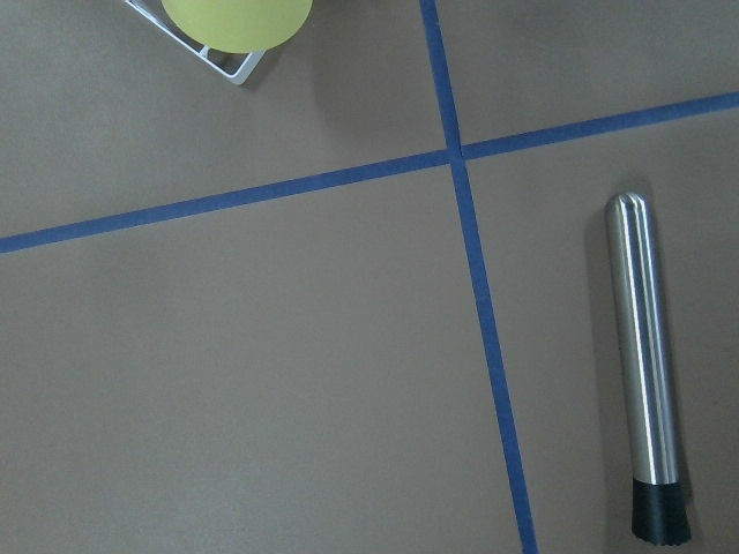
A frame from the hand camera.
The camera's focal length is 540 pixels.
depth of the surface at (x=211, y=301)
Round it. 0.35 meters
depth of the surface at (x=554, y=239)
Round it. 0.34 meters
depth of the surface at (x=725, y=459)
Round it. 0.34 meters
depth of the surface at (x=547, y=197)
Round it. 0.34 meters
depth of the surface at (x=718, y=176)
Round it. 0.33 meters
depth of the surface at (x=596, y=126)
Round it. 0.34 meters
